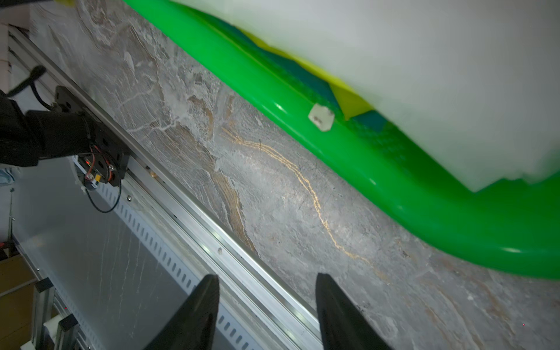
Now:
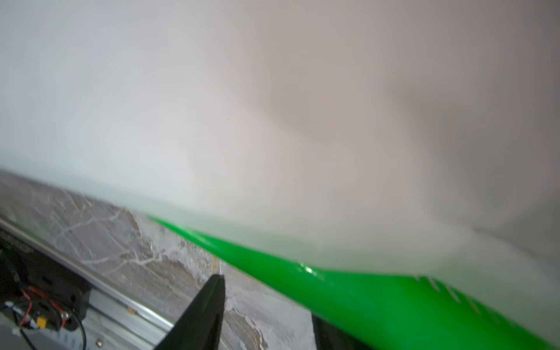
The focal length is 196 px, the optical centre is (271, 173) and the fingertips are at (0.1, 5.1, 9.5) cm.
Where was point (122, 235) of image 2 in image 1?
[153, 105]
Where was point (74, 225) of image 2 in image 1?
[126, 100]
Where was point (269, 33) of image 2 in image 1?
out of view
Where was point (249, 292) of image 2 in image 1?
[232, 153]
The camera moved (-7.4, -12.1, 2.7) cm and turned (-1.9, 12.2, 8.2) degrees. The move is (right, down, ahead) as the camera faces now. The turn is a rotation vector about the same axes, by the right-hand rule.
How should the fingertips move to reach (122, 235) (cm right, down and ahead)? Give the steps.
Same point in image 1: (153, 105)
Lens distortion: small, but non-square pixels can throw off triangulation
Estimated depth ≈ 19.2 cm
Right of the camera ≈ -14.6 cm
Down from the camera ≈ 5.6 cm
Offset = (right, down, depth) − fingertips = (-14.6, 5.6, 19.2) − (0.1, 5.1, 9.5) = (-14.7, 0.5, 9.7) cm
Would closing now pinch that exact spot? no
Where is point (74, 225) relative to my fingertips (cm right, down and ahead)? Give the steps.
Same point in image 1: (126, 100)
Lens distortion: small, but non-square pixels can throw off triangulation
Estimated depth ≈ 19.9 cm
Right of the camera ≈ -20.0 cm
Down from the camera ≈ 5.0 cm
Offset = (right, down, depth) − fingertips = (-20.0, 5.0, 19.9) − (0.1, 5.1, 9.5) = (-20.1, -0.1, 10.4) cm
Would closing now pinch that exact spot? no
